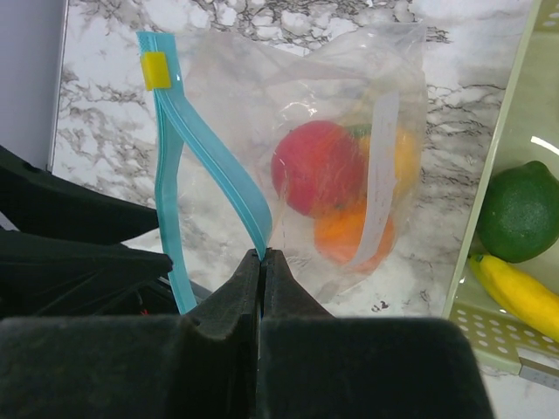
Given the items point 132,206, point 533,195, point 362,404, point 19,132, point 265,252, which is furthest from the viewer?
point 19,132

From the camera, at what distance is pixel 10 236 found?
153 millimetres

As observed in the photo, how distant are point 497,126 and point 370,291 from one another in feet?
0.726

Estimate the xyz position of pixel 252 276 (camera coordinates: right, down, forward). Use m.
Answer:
(-0.009, 0.020, 0.108)

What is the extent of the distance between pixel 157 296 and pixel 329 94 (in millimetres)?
394

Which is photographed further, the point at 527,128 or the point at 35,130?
the point at 35,130

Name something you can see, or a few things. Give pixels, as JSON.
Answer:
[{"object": "light blue zipper", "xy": [214, 167]}]

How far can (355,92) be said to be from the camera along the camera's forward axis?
373mm

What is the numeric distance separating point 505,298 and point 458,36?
0.819 feet

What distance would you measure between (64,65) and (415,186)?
56.9 cm

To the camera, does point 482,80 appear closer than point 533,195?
No

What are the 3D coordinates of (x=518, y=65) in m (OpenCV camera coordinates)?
(0.172, -0.106, 0.246)

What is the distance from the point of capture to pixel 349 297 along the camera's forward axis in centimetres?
41.1

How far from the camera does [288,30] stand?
393 mm

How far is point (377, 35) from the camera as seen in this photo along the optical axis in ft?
1.170

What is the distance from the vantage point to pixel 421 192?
1.189 ft

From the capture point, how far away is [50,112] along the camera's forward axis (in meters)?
0.610

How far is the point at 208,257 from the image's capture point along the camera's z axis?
487 mm
